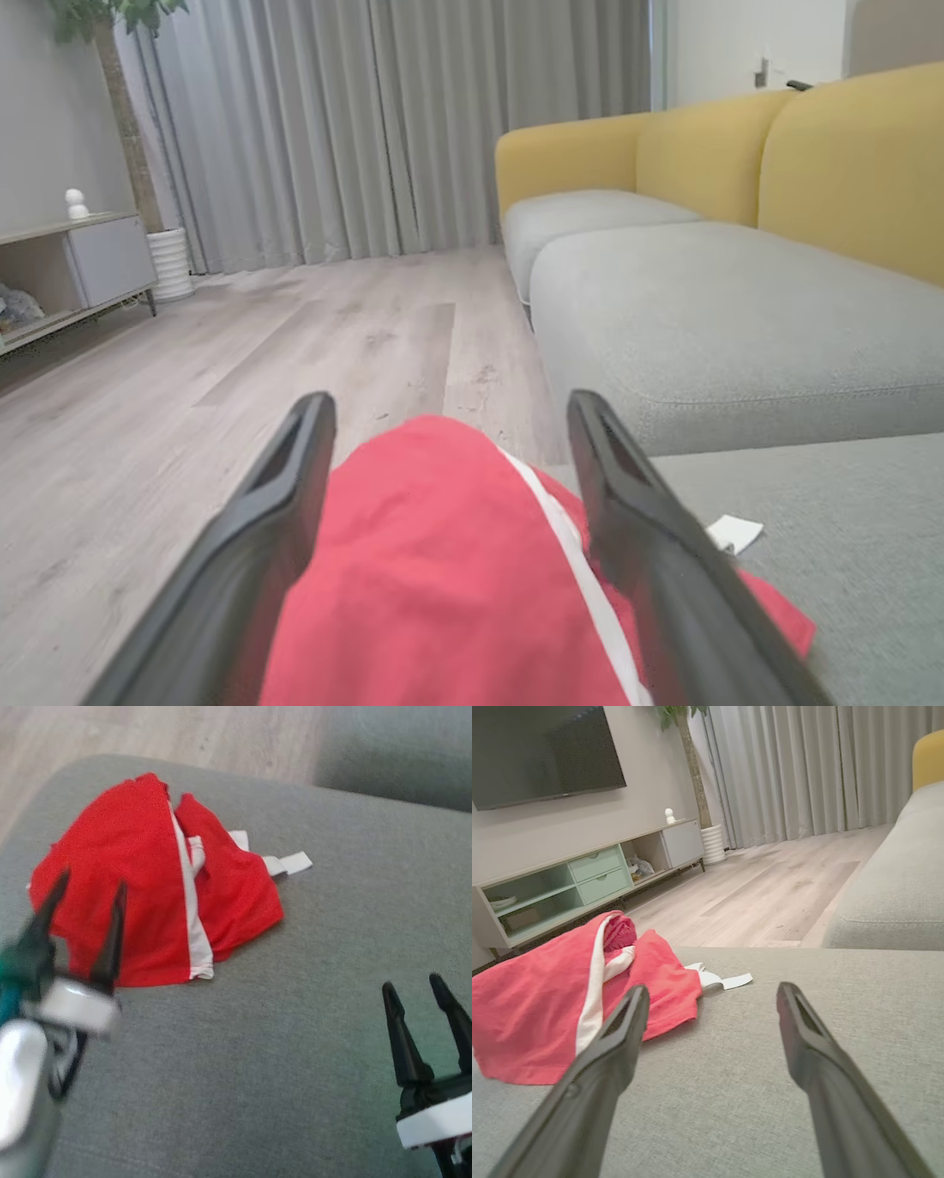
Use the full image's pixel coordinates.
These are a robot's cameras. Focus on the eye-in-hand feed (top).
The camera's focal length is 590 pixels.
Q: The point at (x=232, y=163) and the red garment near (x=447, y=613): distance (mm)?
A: Straight line: 3846 millimeters.
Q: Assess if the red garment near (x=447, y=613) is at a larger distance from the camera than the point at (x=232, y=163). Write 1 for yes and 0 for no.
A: 0
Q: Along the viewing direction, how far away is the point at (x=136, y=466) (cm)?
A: Its depth is about 131.8 centimeters.
